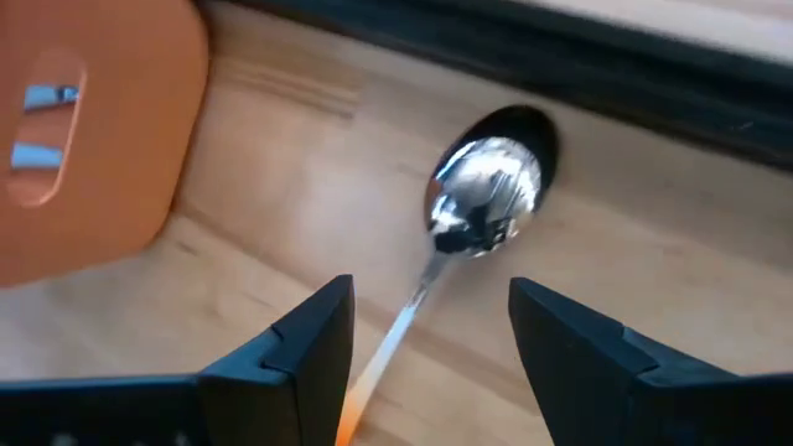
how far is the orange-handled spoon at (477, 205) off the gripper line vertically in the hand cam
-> 19 millimeters up
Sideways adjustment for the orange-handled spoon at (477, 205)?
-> 11 millimeters right
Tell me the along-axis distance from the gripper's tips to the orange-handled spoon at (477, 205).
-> 19 millimeters
